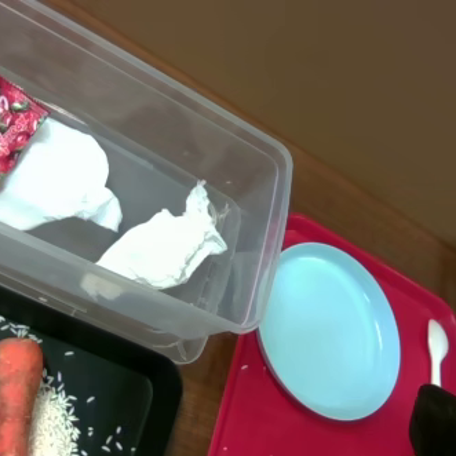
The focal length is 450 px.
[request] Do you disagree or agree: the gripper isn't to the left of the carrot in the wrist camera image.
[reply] Agree
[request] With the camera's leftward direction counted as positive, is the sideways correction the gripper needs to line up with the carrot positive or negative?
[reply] Positive
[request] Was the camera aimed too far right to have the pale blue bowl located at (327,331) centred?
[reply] No
